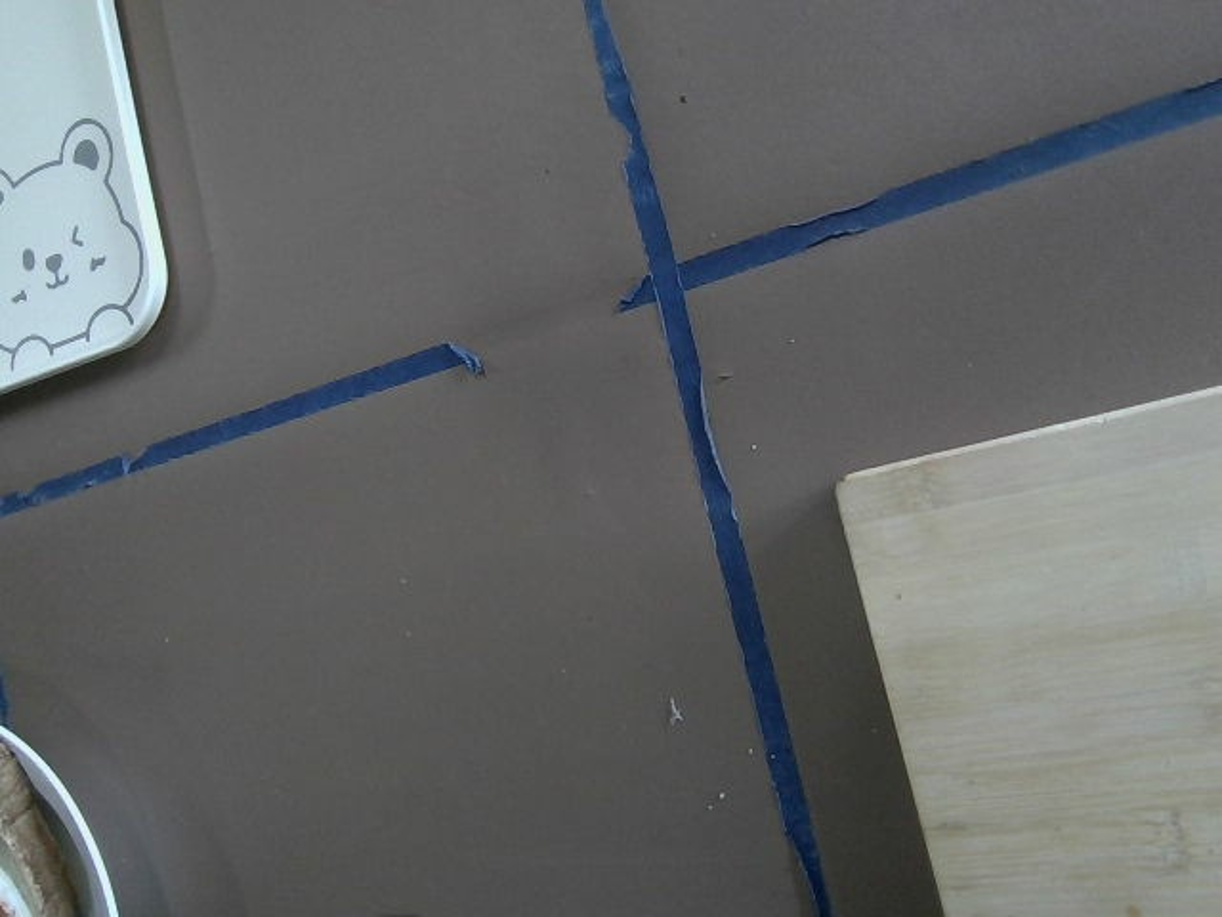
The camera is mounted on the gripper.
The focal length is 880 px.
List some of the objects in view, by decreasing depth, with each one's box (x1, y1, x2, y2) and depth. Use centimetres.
1. white bowl: [0, 726, 118, 917], 41.2 cm
2. white bear tray: [0, 0, 168, 392], 41.1 cm
3. blue tape: [0, 344, 483, 518], 35.9 cm
4. blue tape: [584, 0, 832, 917], 30.5 cm
5. wooden cutting board: [838, 390, 1222, 917], 25.5 cm
6. blue tape: [621, 80, 1222, 311], 25.1 cm

